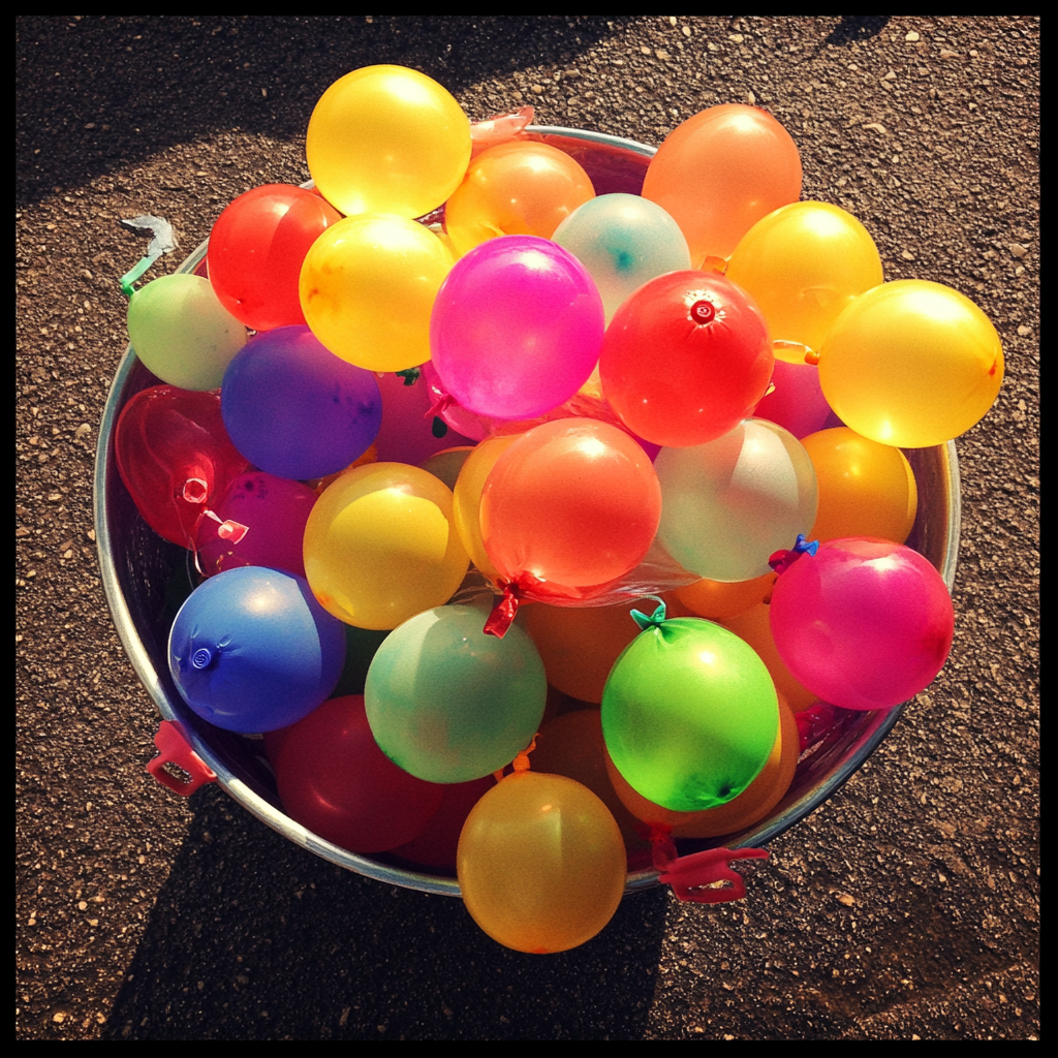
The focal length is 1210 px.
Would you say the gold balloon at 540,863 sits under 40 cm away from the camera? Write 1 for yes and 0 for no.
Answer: 0
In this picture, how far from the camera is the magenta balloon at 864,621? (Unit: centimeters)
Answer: Around 55.6 cm
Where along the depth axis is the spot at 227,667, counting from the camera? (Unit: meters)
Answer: Around 0.587 m
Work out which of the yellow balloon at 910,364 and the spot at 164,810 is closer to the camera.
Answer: The yellow balloon at 910,364
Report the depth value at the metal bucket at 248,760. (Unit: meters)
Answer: Around 0.665 m
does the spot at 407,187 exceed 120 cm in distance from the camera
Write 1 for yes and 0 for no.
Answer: 0
